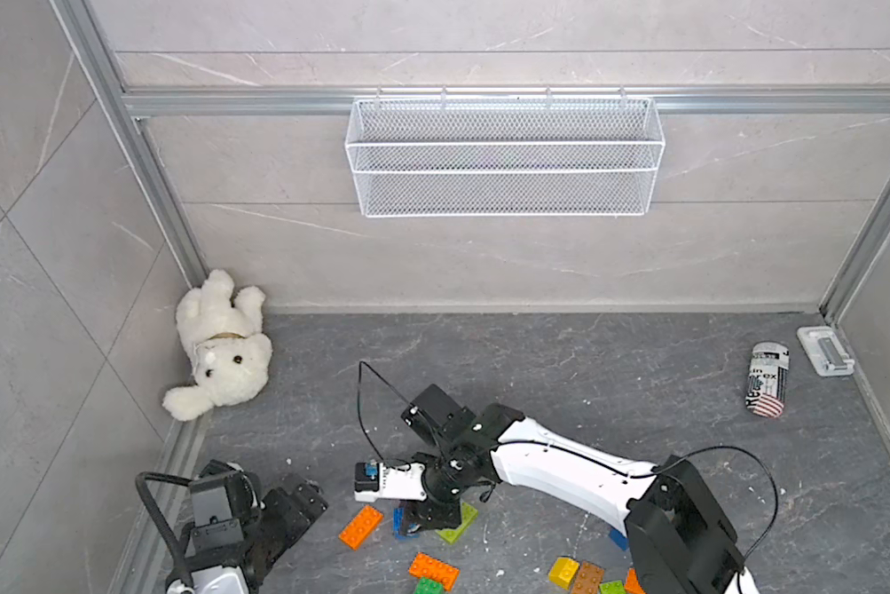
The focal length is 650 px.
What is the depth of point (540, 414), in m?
1.081
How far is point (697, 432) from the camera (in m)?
1.061
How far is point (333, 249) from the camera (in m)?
1.167
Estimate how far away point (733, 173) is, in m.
1.049
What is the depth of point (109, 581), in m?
0.956
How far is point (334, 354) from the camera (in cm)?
117.1
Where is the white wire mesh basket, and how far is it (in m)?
(601, 165), 0.955 m
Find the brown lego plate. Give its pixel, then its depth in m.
(590, 578), 0.894 m
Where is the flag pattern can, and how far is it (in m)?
(768, 360), 1.112 m
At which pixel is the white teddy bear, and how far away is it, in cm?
(220, 328), 109.3 cm
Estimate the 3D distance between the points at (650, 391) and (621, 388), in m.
0.050
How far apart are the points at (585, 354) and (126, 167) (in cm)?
79.9
